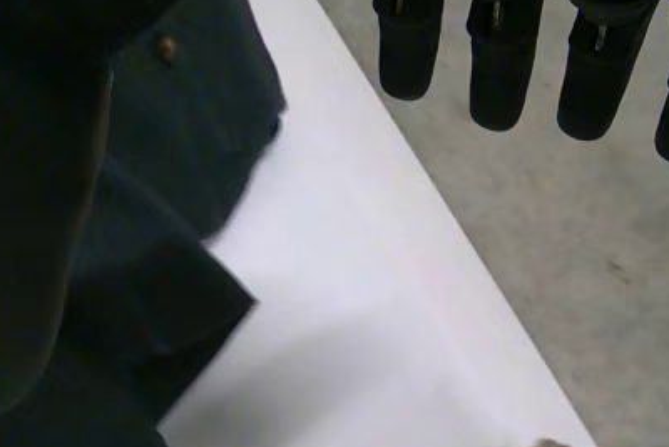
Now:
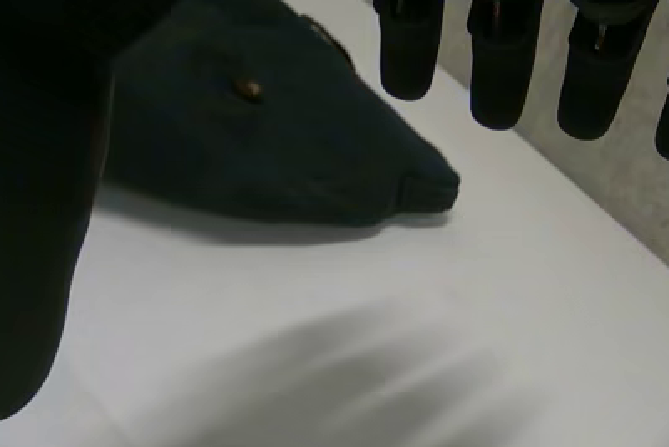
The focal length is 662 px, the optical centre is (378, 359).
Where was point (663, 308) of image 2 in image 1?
[399, 209]
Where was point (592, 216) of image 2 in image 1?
[368, 108]
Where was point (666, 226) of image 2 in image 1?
[431, 134]
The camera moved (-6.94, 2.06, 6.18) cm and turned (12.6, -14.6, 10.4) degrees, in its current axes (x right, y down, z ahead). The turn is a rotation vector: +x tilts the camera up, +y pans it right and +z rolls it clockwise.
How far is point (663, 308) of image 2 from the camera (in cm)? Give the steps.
In image 1: (399, 209)
Lens distortion: small
Without the rotation = (399, 209) rotated by (-12.6, 14.6, -10.4) degrees = (555, 337)
Shift in x = 555 − 663 = -108 px
Pixels from centre = 555 − 378 = 177 px
Depth = (focal length × move right − pixels from centre × move ahead) / shift = (662 × (-6.94) − 177 × 6.18) / (-108) = (-4594.28 − 1093.86) / (-108) = -5688.14 / (-108) = 52.7 cm
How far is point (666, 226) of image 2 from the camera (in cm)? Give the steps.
In image 1: (431, 134)
Lens distortion: small
Without the rotation = (431, 134) rotated by (-12.6, 14.6, -10.4) degrees = (571, 260)
Shift in x = 571 − 666 = -95 px
Pixels from centre = 571 − 378 = 193 px
Depth = (focal length × move right − pixels from centre × move ahead) / shift = (662 × (-6.94) − 193 × 6.18) / (-95) = (-4594.28 − 1192.74) / (-95) = -5787.02 / (-95) = 60.9 cm
